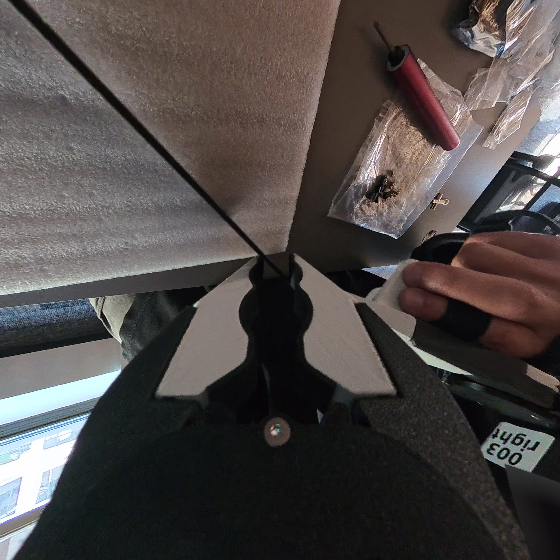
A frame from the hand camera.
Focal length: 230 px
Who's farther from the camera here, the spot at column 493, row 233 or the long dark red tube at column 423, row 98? the long dark red tube at column 423, row 98
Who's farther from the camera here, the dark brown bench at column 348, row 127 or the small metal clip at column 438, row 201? the small metal clip
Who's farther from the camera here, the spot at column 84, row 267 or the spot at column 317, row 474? the spot at column 84, row 267
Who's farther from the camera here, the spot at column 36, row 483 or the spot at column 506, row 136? the spot at column 36, row 483
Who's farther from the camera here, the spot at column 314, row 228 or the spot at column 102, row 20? the spot at column 314, row 228
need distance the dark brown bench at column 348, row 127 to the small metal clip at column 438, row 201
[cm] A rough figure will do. 24cm
